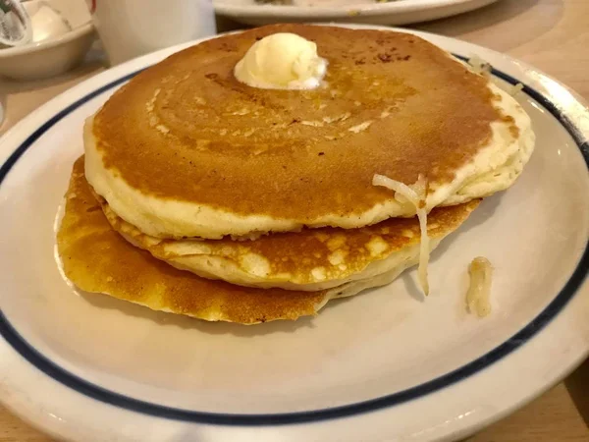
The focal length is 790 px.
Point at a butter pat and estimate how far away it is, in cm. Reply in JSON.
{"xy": [282, 64], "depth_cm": 28.8}
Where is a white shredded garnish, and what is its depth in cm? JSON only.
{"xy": [421, 212], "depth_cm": 23.7}
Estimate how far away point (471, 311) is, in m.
0.239
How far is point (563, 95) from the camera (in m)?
0.292
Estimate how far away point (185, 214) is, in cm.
23.9
